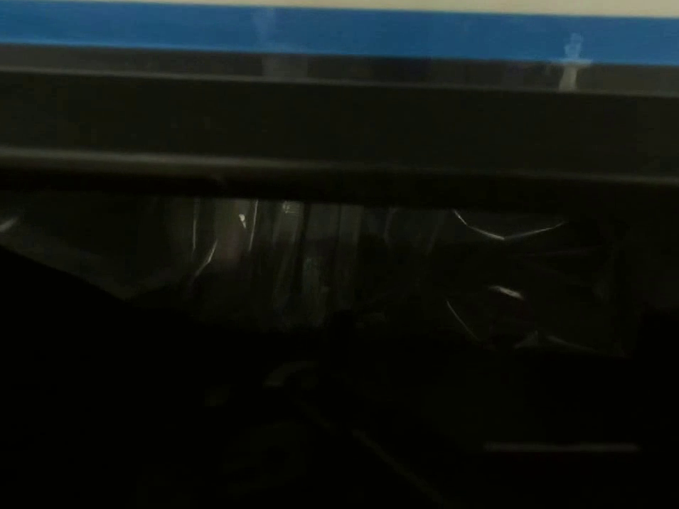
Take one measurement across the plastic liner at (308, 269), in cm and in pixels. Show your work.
Physical span ≈ 43.2 cm
Endpoints: (18, 253), (610, 286)
Span in pixels = √((610 − 18)² + (286 − 253)²) = 593 px
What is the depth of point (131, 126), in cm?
10.4
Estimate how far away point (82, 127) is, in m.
0.10
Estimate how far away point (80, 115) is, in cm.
10.5
